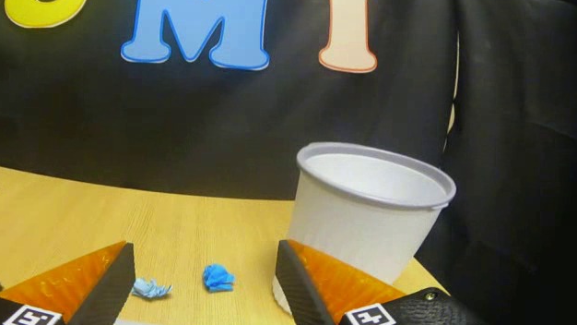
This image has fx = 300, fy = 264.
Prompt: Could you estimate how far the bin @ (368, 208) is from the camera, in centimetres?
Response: The bin @ (368, 208) sits about 28.6 centimetres away.

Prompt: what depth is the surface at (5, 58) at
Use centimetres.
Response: Roughly 40.1 centimetres.

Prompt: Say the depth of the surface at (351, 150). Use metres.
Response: Depth: 0.436 metres.

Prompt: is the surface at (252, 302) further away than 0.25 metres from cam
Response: yes

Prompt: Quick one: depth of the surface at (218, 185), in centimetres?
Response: 71.1 centimetres from the camera.

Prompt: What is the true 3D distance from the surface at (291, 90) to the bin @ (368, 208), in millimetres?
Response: About 464 millimetres.

